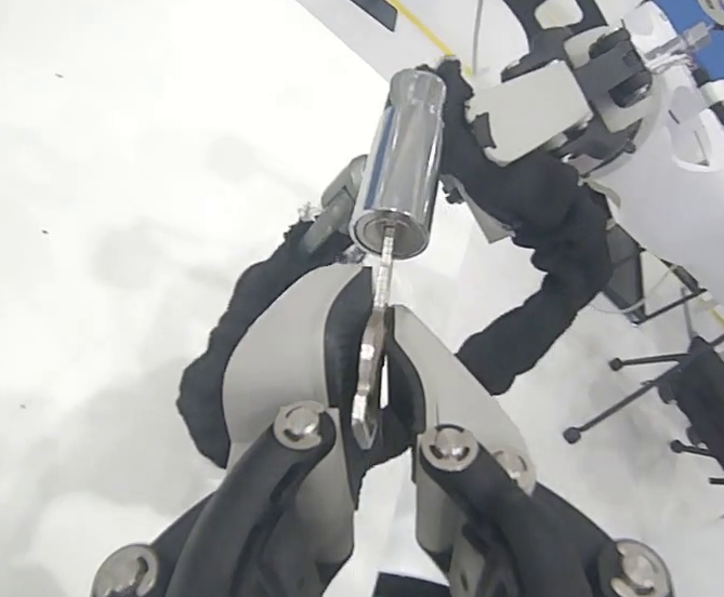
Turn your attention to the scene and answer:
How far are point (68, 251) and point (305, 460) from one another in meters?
0.294

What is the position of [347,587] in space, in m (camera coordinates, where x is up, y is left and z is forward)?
(-0.177, 0.009, 0.313)

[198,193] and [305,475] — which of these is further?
[198,193]

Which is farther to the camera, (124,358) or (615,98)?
(124,358)

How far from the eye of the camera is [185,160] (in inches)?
15.95

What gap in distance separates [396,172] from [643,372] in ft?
7.892

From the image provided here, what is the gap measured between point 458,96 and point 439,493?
0.358 feet

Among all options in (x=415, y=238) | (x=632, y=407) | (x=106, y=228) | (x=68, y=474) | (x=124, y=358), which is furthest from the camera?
(x=632, y=407)

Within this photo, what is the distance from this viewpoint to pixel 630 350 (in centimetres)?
222.2

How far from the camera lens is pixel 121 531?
26.4 cm

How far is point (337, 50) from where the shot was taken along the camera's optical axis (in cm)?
61.6

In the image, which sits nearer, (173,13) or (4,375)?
(4,375)

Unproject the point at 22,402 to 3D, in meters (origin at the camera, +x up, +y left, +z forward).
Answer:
(-0.054, 0.177, 0.267)

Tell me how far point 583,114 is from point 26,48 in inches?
15.80

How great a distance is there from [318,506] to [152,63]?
1.484ft

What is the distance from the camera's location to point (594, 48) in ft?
0.546

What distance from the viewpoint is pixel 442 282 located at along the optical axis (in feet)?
1.676

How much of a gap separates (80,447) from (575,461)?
1720 millimetres

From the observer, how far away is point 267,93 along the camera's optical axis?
50.3cm

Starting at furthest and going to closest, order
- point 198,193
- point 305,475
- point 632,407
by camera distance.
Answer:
point 632,407 → point 198,193 → point 305,475

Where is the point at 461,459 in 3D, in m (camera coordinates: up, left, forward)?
(-0.026, -0.016, 0.084)

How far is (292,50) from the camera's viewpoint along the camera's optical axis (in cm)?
56.4

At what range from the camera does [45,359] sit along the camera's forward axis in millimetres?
283
